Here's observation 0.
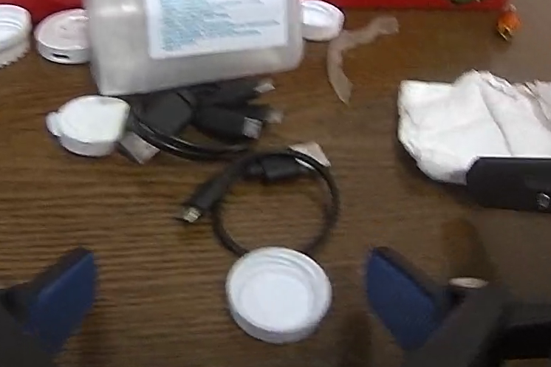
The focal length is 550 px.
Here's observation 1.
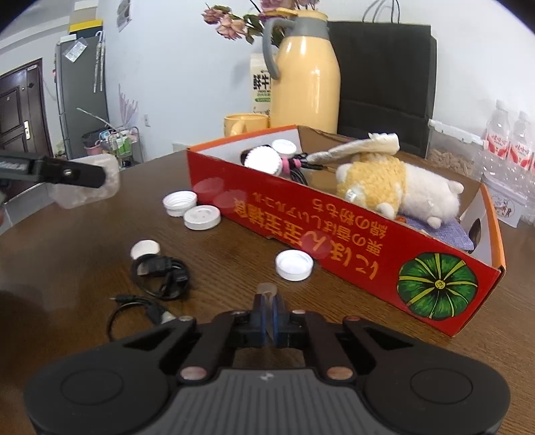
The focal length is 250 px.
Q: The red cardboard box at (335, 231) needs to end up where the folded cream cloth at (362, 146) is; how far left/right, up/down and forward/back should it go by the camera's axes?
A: Right 1.3 in / up 3.0 in / forward 0.6 in
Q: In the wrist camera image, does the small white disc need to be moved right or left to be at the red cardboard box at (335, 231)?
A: Right
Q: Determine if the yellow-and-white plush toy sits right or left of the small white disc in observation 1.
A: Right
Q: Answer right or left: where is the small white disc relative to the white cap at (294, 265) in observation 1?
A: Left
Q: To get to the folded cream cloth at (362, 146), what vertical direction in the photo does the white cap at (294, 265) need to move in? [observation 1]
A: Up
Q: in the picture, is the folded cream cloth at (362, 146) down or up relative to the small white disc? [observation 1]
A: Up
